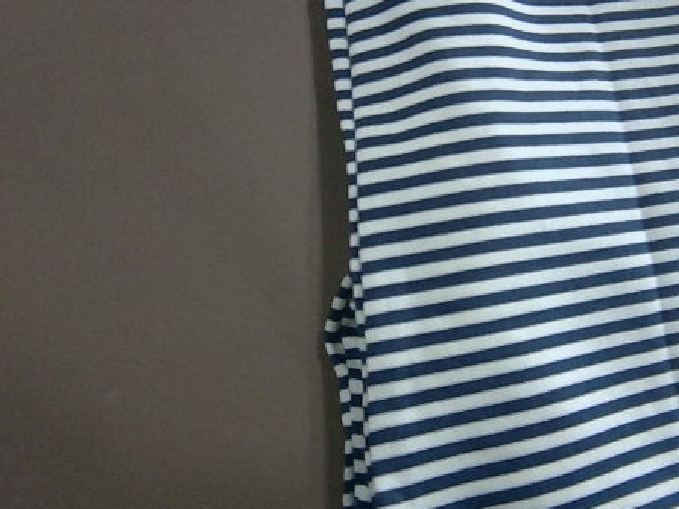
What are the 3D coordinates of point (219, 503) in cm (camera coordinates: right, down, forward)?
(-2.8, 5.8, 17.0)

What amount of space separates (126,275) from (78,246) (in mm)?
14

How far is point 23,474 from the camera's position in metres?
0.17

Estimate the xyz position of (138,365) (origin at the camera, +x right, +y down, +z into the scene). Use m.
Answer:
(-0.048, 0.027, 0.175)

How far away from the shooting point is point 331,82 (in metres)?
0.19

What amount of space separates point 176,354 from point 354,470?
0.05 meters

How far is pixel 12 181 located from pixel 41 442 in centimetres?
6.4

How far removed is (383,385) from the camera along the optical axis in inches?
6.62

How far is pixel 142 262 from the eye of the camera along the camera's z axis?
0.592ft

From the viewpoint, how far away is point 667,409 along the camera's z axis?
18.0cm

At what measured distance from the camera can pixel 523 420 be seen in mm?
169

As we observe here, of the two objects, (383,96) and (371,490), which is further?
(383,96)

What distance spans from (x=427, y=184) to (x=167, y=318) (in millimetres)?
73

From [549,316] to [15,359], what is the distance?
0.427 feet

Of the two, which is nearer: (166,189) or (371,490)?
(371,490)

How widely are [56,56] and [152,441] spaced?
0.10m

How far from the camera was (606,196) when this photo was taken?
191 millimetres

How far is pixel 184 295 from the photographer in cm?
17.9

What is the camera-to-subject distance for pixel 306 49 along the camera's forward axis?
19.5 cm

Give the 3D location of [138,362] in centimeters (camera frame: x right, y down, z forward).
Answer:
(-4.8, 2.6, 17.5)
